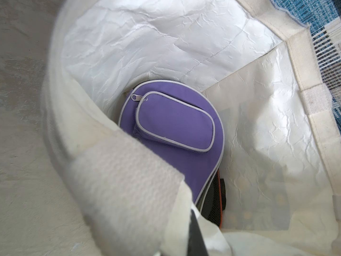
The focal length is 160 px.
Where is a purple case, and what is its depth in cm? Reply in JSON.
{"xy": [174, 125], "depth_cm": 29.1}
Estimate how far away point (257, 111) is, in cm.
29.2
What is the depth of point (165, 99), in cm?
29.2
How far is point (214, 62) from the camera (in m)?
0.290
